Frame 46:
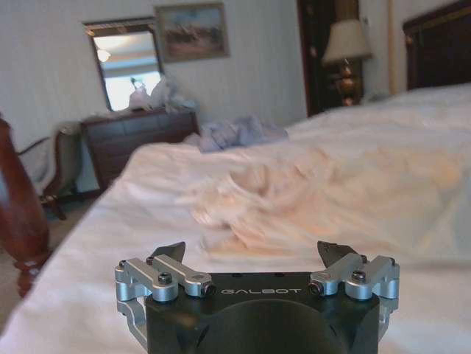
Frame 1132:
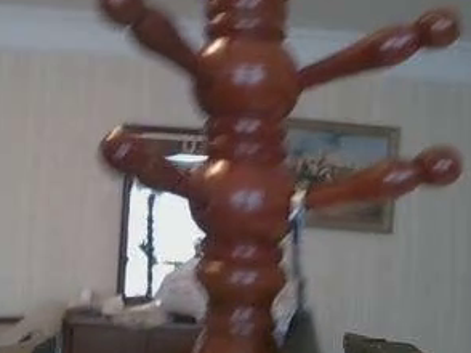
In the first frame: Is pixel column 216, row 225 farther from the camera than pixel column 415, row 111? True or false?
false
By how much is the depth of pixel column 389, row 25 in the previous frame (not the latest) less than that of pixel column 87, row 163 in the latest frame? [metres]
1.06 meters
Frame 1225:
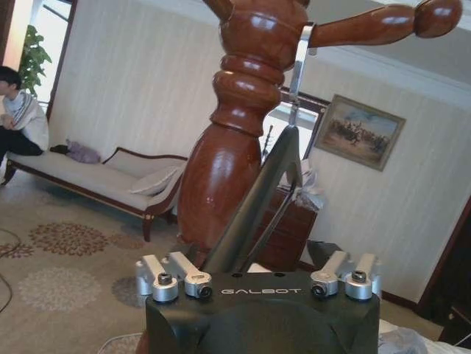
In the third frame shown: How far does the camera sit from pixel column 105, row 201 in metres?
2.74 meters
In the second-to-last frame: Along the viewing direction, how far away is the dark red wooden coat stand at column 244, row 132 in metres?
0.47 meters
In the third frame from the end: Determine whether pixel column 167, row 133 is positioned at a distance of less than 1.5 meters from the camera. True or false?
false
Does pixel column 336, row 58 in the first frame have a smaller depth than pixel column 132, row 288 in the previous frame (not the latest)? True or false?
true
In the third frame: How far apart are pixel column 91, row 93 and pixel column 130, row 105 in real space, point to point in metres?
0.50 meters
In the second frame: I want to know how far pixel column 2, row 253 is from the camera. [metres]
3.28 meters
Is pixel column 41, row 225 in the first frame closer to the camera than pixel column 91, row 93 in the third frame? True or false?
true
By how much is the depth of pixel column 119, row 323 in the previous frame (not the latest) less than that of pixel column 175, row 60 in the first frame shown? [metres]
0.48 meters
